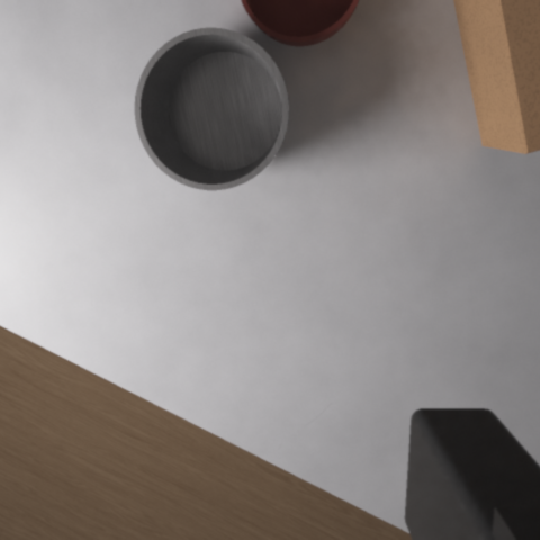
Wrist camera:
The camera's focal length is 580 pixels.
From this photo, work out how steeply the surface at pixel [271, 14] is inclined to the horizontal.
0 degrees.
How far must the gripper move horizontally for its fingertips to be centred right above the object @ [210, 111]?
6.6 centimeters.
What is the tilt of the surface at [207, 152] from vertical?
90 degrees.
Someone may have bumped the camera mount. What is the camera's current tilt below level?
75 degrees.
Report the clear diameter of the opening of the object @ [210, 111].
7.8 centimeters.
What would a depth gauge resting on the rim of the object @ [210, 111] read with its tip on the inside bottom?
4.7 centimeters.
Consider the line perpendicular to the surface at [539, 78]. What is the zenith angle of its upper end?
0 degrees.
